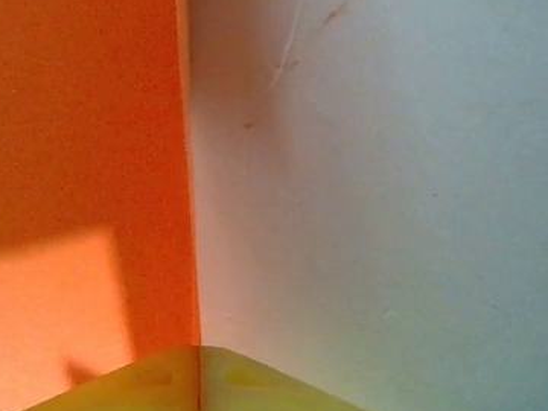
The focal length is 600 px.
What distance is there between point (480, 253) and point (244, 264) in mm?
39

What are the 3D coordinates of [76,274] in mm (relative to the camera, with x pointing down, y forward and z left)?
(12, 103, 35)

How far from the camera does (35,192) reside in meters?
0.10

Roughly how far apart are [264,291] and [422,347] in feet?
0.09

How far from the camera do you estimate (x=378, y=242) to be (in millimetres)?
82

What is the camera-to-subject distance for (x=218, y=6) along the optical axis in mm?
86

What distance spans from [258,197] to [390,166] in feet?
0.08

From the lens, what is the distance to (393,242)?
0.08 metres

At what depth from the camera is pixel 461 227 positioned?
0.243 feet

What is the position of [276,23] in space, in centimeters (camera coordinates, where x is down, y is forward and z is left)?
(-2.5, 8.0, 0.0)

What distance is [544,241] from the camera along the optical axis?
0.07 metres

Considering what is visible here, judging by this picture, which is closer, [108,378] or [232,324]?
[108,378]

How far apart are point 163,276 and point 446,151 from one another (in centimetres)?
5.6

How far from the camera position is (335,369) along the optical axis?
9.5cm

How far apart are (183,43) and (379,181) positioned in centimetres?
3.7

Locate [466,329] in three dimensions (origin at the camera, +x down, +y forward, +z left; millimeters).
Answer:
(15, 78, -23)

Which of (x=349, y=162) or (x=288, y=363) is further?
(x=288, y=363)

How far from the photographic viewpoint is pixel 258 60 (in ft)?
0.28

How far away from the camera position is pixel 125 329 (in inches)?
4.32

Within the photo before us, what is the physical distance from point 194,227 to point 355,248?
32 mm
